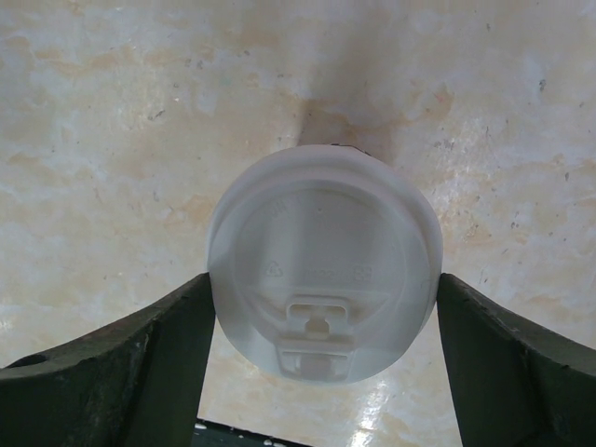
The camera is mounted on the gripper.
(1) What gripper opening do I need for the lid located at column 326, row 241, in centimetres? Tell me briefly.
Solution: The breadth of the lid located at column 326, row 241 is about 8.0 centimetres.
